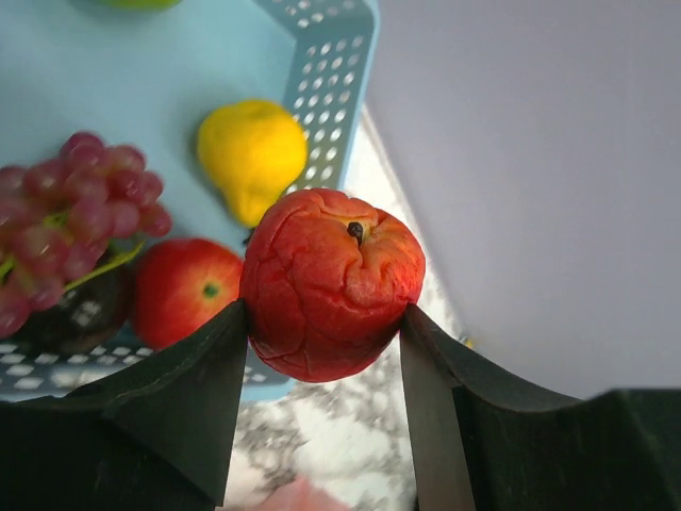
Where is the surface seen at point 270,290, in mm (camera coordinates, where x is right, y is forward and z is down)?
(-23, 130, 9)

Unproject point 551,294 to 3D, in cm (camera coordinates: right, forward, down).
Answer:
(26.7, 53.0, 4.3)

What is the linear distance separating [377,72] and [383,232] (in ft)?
1.052

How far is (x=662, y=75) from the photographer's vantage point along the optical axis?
0.289 m

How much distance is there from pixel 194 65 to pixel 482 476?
0.306 m

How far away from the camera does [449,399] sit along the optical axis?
0.254 ft

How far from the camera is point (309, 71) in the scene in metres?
0.332

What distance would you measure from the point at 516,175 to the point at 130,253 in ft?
1.178

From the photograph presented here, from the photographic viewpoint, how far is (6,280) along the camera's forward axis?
15.2 cm

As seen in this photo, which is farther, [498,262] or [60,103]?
[498,262]

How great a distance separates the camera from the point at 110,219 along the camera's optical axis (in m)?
0.184

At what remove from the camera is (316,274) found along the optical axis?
12.5cm

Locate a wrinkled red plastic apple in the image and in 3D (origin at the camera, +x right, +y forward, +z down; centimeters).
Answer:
(332, 282), at (-0.3, 12.4, 0.7)

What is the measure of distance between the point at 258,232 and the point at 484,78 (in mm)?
304

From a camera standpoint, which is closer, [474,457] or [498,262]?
[474,457]

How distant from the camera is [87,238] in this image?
0.573 feet

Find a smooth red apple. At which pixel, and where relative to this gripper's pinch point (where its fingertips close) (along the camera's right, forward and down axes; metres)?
[186, 293], offset (-0.081, 0.083, -0.001)

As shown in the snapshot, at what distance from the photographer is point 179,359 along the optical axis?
0.304ft

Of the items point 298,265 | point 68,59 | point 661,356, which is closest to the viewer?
point 298,265
